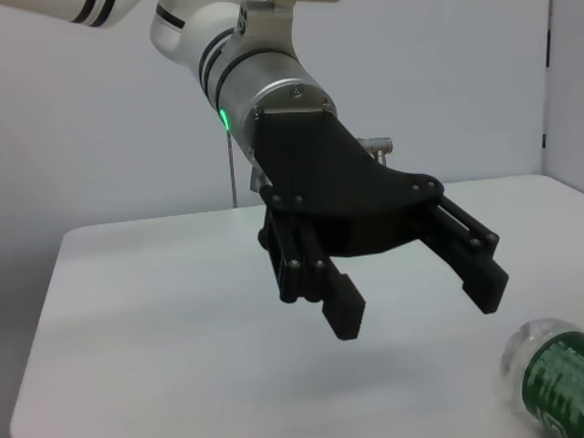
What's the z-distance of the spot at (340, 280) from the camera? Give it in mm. Somewhere near 330 mm.
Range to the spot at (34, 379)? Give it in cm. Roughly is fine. Roughly 55 cm from the viewpoint.
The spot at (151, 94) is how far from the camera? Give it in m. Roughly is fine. Approximately 0.84 m.
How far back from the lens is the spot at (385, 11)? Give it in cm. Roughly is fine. 86 cm.
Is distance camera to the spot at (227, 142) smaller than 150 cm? Yes.
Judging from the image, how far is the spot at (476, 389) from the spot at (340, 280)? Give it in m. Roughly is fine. It's about 0.22 m.
